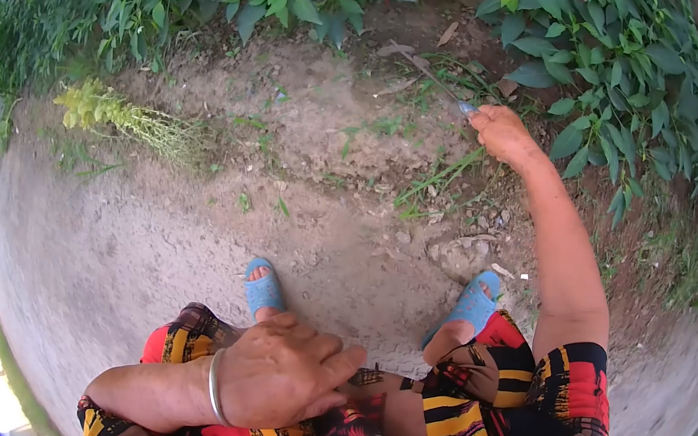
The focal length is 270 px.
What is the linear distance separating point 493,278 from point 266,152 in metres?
0.577

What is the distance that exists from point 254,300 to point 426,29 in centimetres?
73.7

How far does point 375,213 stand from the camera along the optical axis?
22.61 inches

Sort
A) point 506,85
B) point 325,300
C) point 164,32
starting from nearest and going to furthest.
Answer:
point 164,32
point 506,85
point 325,300

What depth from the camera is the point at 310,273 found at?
0.621 metres

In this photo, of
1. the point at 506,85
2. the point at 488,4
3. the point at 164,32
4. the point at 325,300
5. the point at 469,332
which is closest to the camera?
the point at 488,4

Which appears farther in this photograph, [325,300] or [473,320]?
[325,300]

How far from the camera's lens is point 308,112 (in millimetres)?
490

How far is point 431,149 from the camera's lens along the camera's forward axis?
485mm

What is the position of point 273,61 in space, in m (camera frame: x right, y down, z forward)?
(-0.158, -0.321, 0.484)

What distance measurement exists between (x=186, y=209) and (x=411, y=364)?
71.1 centimetres

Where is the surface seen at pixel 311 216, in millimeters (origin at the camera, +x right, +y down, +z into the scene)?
(-83, -2, 610)

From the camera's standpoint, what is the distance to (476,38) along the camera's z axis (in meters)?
0.475

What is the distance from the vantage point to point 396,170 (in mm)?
528

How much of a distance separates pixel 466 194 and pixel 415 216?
4.70 inches

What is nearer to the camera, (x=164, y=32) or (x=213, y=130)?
(x=164, y=32)

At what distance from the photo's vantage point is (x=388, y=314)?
1.968 ft

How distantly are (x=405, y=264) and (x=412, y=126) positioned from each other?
289 mm

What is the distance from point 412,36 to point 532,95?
294 millimetres

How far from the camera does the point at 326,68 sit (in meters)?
0.480

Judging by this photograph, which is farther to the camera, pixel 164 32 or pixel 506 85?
pixel 506 85

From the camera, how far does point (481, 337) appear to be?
341mm

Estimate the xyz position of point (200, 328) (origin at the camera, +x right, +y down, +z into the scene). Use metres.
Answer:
(-0.182, 0.137, 0.282)
